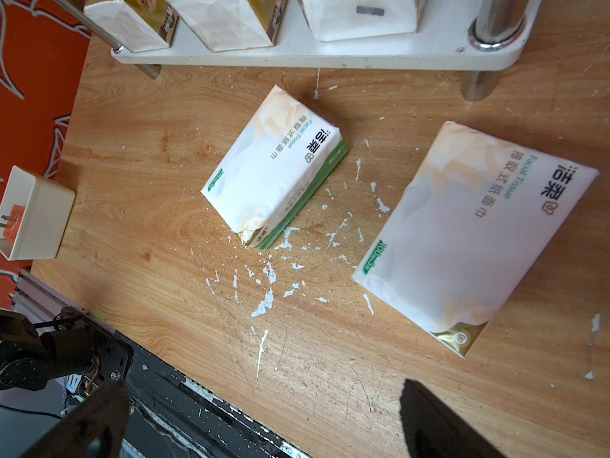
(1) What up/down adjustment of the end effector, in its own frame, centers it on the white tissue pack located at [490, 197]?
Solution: Up by 2.9 centimetres.
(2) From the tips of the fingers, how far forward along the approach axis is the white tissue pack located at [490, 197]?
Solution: 11.5 centimetres.
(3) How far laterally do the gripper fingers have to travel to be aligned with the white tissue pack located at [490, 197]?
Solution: Right by 14.7 centimetres.
